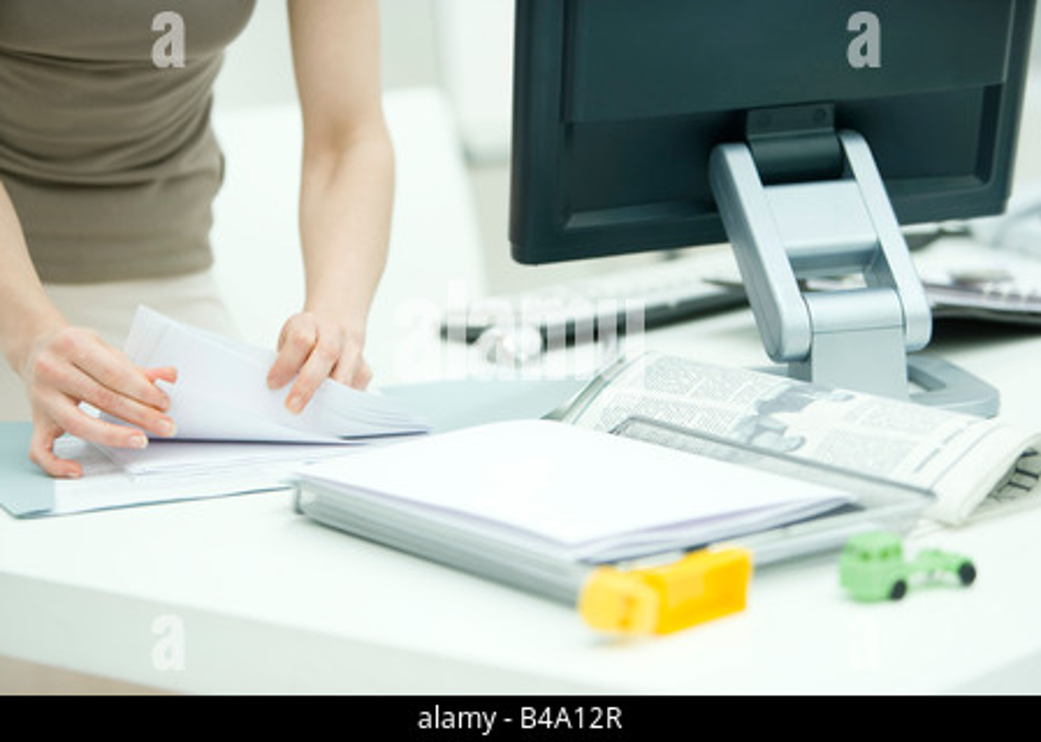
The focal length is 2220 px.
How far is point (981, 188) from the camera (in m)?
1.658
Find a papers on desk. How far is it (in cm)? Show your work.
Location: (550, 495)
Edge pixels: (300, 485), (852, 499)
Size in the image = √((852 − 300)² + (499 − 485)²) = 552 px
Actual size ≈ 29.7 cm
Distance from the camera = focal length × actual size / size in the image = 2220 × 29.7 / 552 = 119.4 cm
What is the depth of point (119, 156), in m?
1.761
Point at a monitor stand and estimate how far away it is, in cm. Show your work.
Location: (833, 249)
Edge pixels: (750, 117), (928, 404)
Size in the image = √((928 − 750)² + (404 − 117)²) = 338 px
Actual size ≈ 22.7 cm
Distance from the camera = focal length × actual size / size in the image = 2220 × 22.7 / 338 = 149.1 cm
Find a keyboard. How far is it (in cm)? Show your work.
Location: (608, 300)
Edge pixels: (441, 328), (738, 281)
Size in the image = √((738 − 441)² + (328 − 281)²) = 301 px
Actual size ≈ 24.9 cm
Distance from the camera = focal length × actual size / size in the image = 2220 × 24.9 / 301 = 183.6 cm
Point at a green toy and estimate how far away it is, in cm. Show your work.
Location: (891, 566)
Edge pixels: (840, 566), (974, 569)
Size in the image = √((974 − 840)² + (569 − 566)²) = 134 px
Actual size ≈ 6.8 cm
Distance from the camera = focal length × actual size / size in the image = 2220 × 6.8 / 134 = 112.7 cm
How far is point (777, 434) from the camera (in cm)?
129.8
